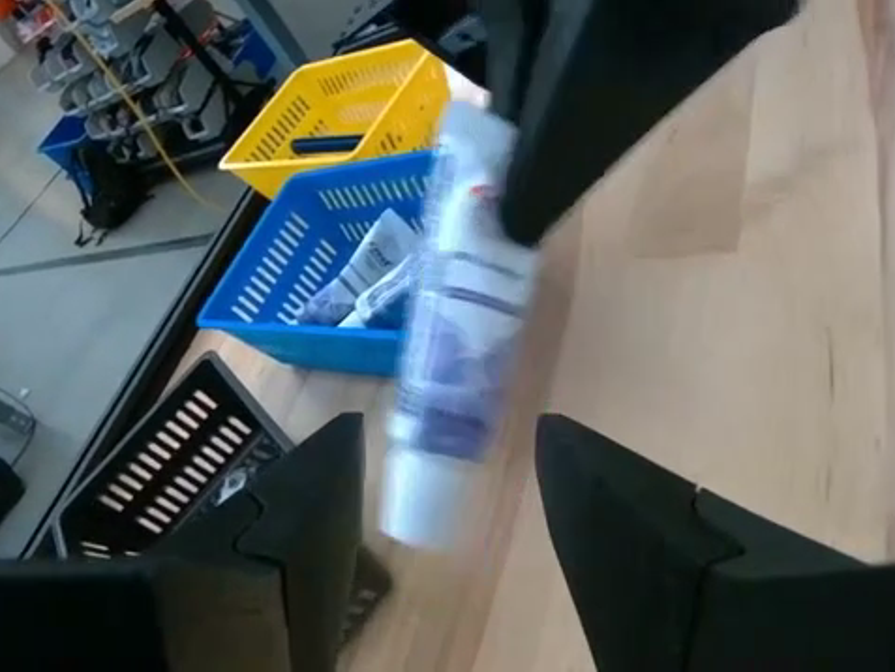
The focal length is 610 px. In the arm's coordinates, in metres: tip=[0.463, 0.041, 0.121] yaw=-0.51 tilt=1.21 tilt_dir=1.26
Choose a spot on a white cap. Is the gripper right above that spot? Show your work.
White cap: pixel (428, 481)
Where the gripper would land: (627, 660)
Offset right in the image ~ -0.017 m
Offset up in the image ~ 0.012 m
Image right, in the arm's axes = (cos(yaw), sin(yaw)) = (cos(-0.51), sin(-0.51)) = (0.873, -0.488)
Image up, in the arm's axes = (-sin(yaw), cos(yaw)) = (0.488, 0.873)
Move = offset right * image right + offset up * image up = -0.017 * (0.873, -0.488) + 0.012 * (0.488, 0.873) = (-0.009, 0.019) m
New position = tip + move = (0.463, 0.041) + (-0.009, 0.019) = (0.454, 0.060) m
Distance to move = sqrt((-0.009)**2 + 0.019**2) = 0.021 m
Lined up (within 0.02 m)? 0.021 >= 0.02, so no
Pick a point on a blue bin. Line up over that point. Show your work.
Blue bin: pixel (321, 214)
Where the gripper would land: (627, 660)
Offset right in the image ~ -0.102 m
Offset up in the image ~ 0.252 m
Image right, in the arm's axes = (cos(yaw), sin(yaw)) = (cos(-0.51), sin(-0.51)) = (0.873, -0.488)
Image up, in the arm's axes = (-sin(yaw), cos(yaw)) = (0.488, 0.873)
Move = offset right * image right + offset up * image up = -0.102 * (0.873, -0.488) + 0.252 * (0.488, 0.873) = (0.034, 0.270) m
New position = tip + move = (0.463, 0.041) + (0.034, 0.270) = (0.497, 0.311) m
Distance to move = sqrt(0.034**2 + 0.270**2) = 0.272 m
Lined up already (within 0.02 m)? 0.272 >= 0.02, so no
